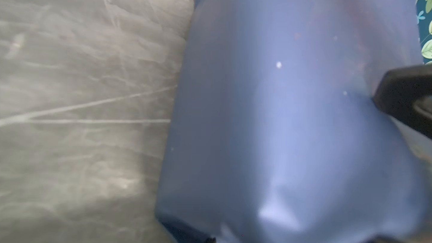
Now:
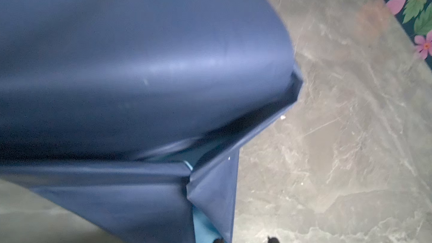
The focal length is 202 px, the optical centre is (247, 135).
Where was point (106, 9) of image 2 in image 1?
moved
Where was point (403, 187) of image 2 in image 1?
out of view
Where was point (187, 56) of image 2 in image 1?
moved
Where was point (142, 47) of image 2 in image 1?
moved
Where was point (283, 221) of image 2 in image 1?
out of view
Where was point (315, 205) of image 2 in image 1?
out of view
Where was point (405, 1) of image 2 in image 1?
out of view
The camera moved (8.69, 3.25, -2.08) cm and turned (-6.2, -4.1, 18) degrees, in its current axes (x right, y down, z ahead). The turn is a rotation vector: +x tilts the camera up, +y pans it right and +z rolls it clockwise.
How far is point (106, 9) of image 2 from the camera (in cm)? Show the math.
In image 1: it moved, so can't triangulate
Depth ≈ 7.0 cm
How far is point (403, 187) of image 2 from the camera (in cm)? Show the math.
In image 1: out of view, so can't triangulate
Depth ≈ 24.8 cm
